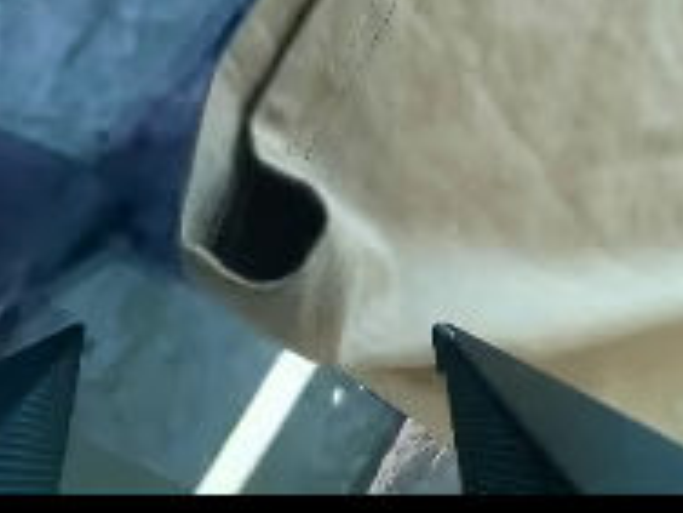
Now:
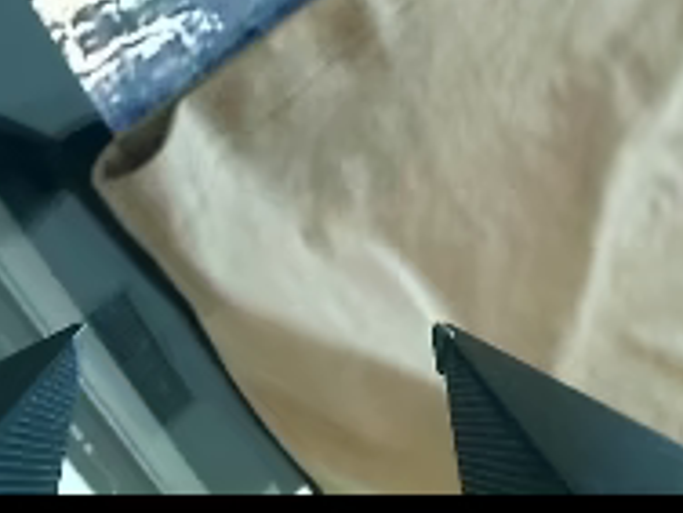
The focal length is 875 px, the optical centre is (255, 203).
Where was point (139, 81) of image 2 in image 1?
moved
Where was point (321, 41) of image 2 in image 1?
moved
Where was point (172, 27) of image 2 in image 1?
moved
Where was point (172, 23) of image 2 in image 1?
moved
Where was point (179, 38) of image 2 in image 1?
moved
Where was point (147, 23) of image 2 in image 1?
moved
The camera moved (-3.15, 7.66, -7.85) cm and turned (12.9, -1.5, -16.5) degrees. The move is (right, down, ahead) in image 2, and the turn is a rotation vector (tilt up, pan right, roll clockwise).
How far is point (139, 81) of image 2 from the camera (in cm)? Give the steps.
Same point in image 1: it moved, so can't triangulate
Depth by eye ≈ 23.4 cm
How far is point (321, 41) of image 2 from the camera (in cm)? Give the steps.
Same point in image 1: it moved, so can't triangulate
Depth by eye ≈ 26.1 cm
